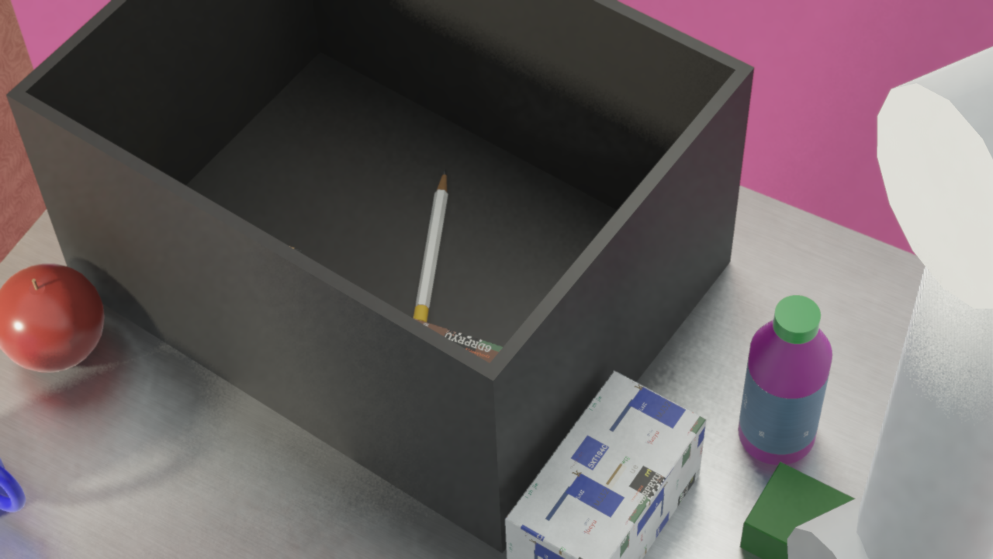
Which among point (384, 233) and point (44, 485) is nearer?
point (44, 485)

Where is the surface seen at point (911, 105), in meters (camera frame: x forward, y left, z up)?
(0.758, -0.165, 0.069)

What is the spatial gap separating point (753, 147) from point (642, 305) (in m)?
1.025

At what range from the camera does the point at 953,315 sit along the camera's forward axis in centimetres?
83.3

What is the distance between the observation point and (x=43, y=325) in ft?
4.445

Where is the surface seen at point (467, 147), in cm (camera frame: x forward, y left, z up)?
(152.0, 2.3, 10.5)

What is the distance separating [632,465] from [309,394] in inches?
9.08

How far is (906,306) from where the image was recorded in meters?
1.424

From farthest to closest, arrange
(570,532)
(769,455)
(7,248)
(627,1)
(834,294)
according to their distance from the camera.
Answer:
(627,1) → (7,248) → (834,294) → (769,455) → (570,532)

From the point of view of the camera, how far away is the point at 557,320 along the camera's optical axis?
1180 mm

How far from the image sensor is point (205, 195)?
1499 millimetres

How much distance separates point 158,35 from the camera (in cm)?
137.7

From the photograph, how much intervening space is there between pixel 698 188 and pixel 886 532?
0.361 meters

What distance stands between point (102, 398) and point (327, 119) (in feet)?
0.990

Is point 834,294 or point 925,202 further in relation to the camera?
point 834,294

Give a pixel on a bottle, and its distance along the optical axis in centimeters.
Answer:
(785, 383), 126.4 centimeters

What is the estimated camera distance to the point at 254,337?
4.298 ft

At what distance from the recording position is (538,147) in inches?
58.48
